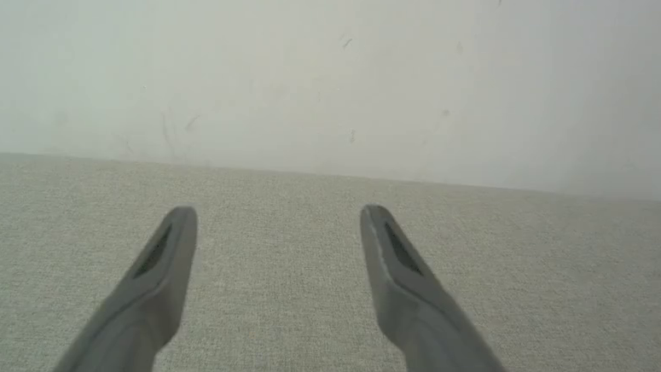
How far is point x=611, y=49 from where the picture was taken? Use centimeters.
58.9 centimeters
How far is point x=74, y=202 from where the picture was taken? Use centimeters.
35.3 centimeters
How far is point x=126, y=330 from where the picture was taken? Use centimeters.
6.8 centimeters
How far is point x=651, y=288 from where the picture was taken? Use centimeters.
36.3 centimeters
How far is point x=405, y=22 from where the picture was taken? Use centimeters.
54.7 centimeters
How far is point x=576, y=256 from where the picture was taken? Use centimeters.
38.5 centimeters
